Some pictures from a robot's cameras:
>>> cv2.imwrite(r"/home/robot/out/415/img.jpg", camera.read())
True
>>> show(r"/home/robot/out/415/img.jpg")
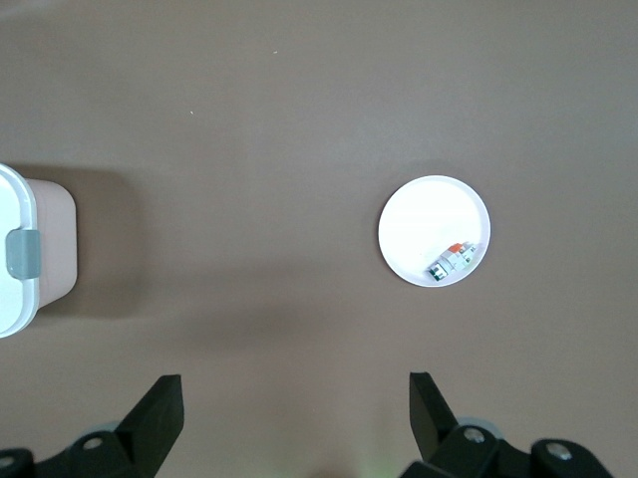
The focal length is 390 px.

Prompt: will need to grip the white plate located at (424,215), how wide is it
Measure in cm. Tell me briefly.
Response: Something like 19 cm.

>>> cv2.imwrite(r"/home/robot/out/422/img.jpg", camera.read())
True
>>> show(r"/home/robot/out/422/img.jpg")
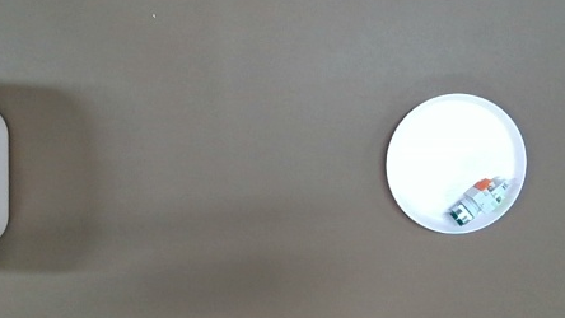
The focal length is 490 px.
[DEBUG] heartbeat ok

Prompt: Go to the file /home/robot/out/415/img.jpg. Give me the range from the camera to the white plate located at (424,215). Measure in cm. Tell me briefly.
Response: Depth: 64 cm.

